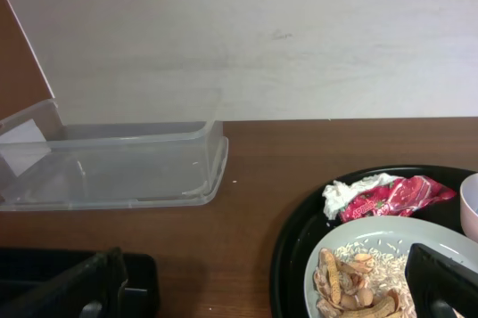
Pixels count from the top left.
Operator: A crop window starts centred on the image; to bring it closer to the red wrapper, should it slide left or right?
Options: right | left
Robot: right
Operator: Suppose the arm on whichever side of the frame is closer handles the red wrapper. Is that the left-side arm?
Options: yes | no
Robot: no
